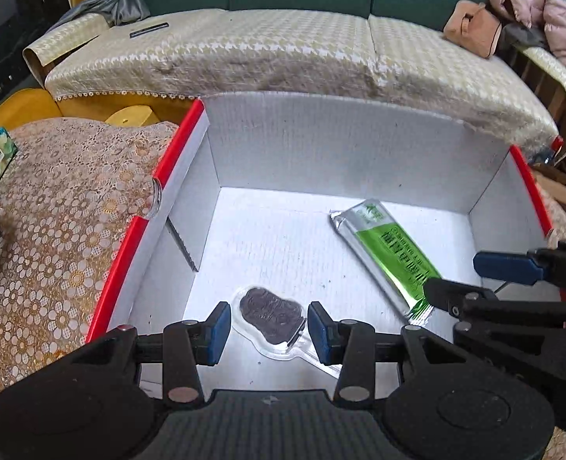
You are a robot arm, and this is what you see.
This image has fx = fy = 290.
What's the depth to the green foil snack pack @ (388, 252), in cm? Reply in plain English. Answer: Maybe 22.8 cm.
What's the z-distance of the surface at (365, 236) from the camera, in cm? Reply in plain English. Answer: Looks like 23.7 cm.
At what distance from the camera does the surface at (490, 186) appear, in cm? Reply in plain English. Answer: That's 22.9 cm.
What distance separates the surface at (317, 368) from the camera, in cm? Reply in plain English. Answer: Depth: 19.5 cm.
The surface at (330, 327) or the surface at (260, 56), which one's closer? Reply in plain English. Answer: It's the surface at (330, 327).
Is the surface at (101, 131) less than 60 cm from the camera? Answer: yep
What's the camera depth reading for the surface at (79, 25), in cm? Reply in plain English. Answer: Approximately 85.2 cm.
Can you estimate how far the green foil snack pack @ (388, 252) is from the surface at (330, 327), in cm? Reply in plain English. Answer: About 13.9 cm.
